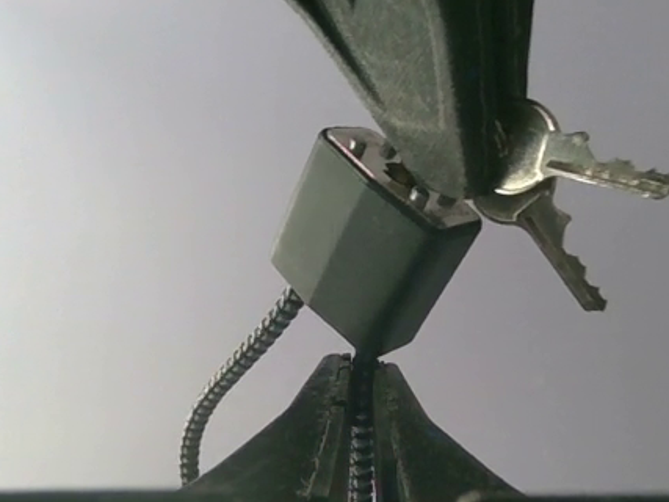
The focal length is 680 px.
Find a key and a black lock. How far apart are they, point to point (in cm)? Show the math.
Key: at (524, 210), depth ~ 10.8 cm
Black lock: at (376, 236), depth ~ 11.9 cm
Difference across the image ~ 2.4 cm
Depth difference = 11.9 - 10.8 = 1.1 cm
Straight-line distance = sqrt(difference across the image**2 + depth difference**2) = sqrt(2.4**2 + 1.1**2) = 2.6 cm
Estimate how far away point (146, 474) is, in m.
0.72
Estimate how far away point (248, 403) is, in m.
0.71
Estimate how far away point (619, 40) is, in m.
0.69
